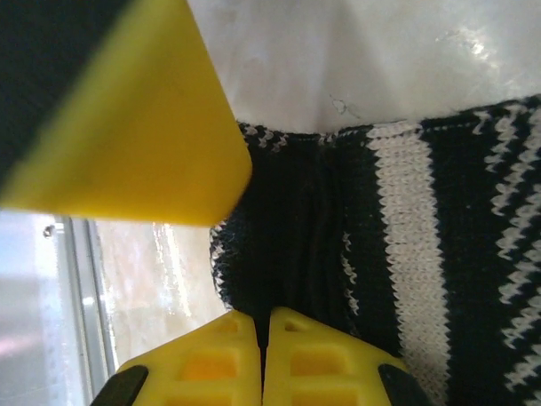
Prompt: Relative to where the hand is now, is the sock at (417, 245) left or right?
Response: right

